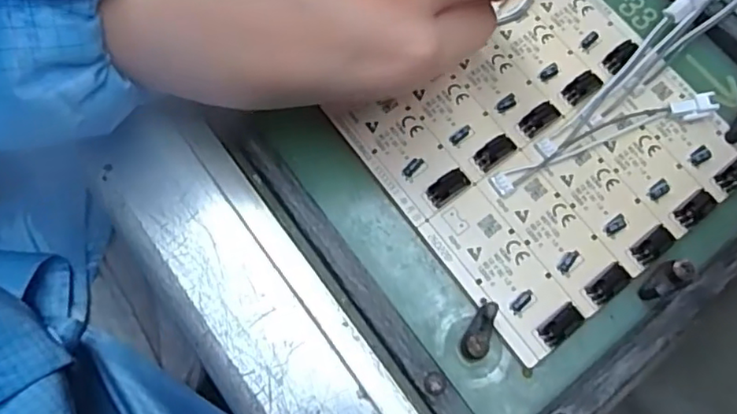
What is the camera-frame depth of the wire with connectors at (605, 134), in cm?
24.1
